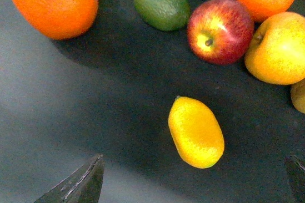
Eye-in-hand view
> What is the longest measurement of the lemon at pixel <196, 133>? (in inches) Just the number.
3.1
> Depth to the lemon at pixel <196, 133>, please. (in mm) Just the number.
214
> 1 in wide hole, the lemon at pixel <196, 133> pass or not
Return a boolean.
false
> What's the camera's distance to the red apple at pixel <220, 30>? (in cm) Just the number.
24.0
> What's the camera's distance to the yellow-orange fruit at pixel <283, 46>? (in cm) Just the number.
22.9
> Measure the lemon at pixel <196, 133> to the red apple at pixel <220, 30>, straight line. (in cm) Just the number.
11.7
